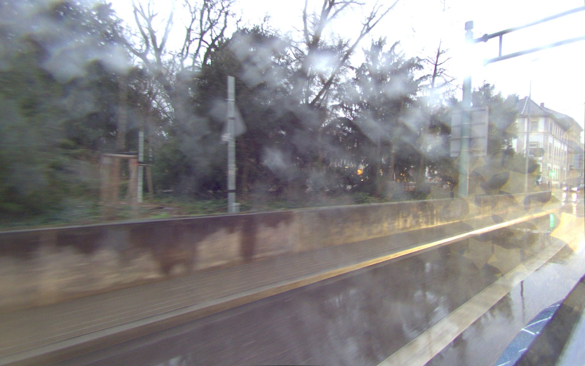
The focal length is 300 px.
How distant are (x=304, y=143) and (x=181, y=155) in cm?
518

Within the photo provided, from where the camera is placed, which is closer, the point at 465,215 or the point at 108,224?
the point at 108,224

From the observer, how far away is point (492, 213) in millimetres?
12519

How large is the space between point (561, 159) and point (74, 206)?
75.3 m

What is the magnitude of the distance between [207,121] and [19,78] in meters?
4.24

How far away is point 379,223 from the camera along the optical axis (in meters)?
7.22

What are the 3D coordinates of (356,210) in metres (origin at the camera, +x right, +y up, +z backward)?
(1.48, -0.65, -6.63)

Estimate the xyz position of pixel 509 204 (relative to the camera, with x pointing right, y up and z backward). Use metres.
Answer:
(10.43, -1.15, -14.26)

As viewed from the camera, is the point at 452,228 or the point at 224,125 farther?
the point at 224,125

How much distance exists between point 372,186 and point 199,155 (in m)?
11.7

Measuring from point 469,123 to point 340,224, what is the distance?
29.4 ft

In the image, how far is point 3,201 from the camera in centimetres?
559

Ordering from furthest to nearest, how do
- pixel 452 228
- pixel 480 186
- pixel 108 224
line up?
pixel 480 186 → pixel 452 228 → pixel 108 224

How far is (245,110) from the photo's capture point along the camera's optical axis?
7.39 m

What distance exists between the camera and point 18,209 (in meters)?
5.67

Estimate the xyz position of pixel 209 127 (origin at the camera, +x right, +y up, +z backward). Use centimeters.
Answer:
(-239, 152, -914)

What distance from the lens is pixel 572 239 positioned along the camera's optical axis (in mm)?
7839

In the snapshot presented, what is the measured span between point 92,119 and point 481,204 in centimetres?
2409

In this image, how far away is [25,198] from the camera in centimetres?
577

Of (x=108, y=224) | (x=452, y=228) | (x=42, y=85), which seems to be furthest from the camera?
(x=452, y=228)

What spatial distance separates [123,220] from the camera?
18.4 feet

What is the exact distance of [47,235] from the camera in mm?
5927

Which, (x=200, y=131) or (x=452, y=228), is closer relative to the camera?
(x=452, y=228)
